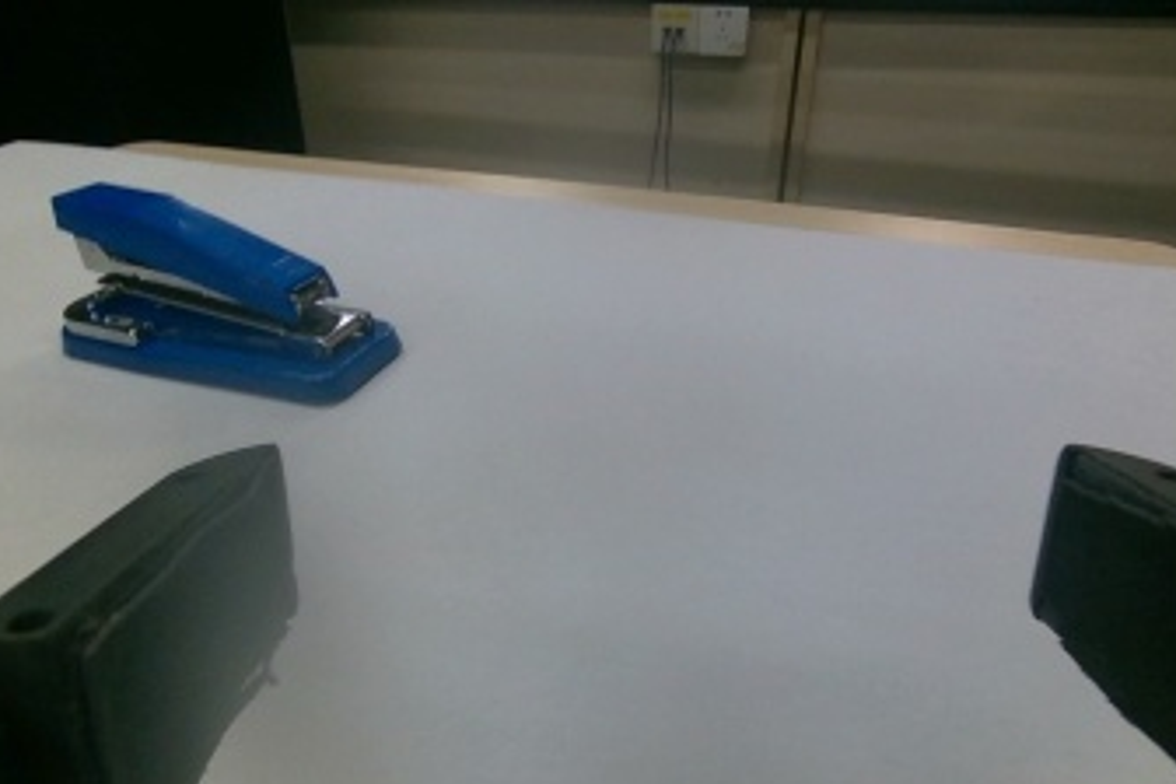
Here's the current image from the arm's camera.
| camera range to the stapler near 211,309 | 27.6 cm. |
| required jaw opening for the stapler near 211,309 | 5.9 cm. |
